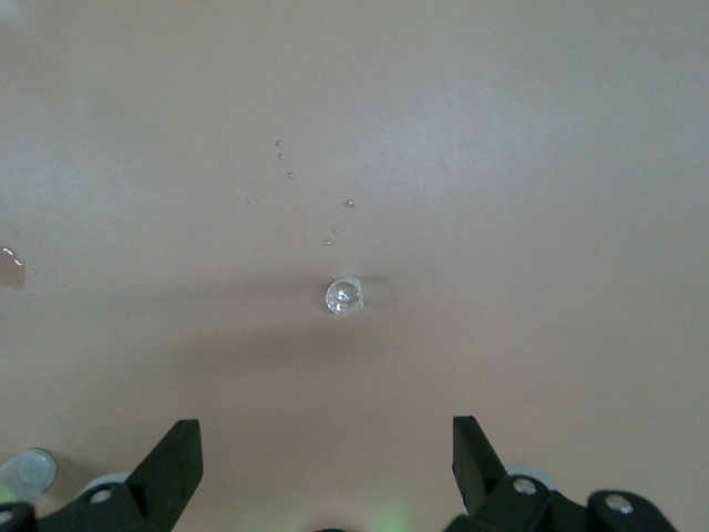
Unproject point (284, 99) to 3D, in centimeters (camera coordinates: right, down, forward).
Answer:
(-10.5, -24.2, 61.3)

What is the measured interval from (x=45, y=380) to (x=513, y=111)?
83.5 cm

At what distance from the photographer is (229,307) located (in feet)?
2.168

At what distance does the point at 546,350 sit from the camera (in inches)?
25.97

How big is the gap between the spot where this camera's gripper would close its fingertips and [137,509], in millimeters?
74

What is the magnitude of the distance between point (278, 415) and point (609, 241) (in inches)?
22.60

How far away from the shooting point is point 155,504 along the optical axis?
11.9 centimetres

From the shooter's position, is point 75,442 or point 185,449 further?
point 75,442

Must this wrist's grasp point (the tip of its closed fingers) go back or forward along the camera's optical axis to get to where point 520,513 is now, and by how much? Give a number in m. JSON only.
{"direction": "back", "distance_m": 0.067}

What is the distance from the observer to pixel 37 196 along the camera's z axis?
642 millimetres

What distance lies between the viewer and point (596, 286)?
64.3cm

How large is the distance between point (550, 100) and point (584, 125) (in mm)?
62

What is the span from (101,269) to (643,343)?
2.763ft

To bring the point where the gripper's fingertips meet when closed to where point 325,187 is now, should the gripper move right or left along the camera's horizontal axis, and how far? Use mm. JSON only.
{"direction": "left", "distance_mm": 37}

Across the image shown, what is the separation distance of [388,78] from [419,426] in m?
0.530

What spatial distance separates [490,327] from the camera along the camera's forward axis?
656 mm

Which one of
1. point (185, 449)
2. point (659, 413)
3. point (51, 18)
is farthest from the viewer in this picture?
point (659, 413)

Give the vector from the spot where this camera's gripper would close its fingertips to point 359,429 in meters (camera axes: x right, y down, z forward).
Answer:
(0.014, 0.199, 0.522)

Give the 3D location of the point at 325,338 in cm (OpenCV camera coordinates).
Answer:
(-5.0, 10.9, 66.5)

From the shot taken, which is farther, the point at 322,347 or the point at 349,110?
the point at 322,347

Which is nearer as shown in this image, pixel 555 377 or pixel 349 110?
pixel 349 110

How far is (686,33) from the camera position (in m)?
0.586

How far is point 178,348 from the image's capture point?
672 mm

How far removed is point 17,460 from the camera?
2.219 feet

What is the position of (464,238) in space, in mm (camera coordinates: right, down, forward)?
(159, -43, 637)

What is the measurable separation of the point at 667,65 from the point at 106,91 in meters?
0.797

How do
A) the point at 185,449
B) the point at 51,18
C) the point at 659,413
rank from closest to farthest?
the point at 185,449, the point at 51,18, the point at 659,413
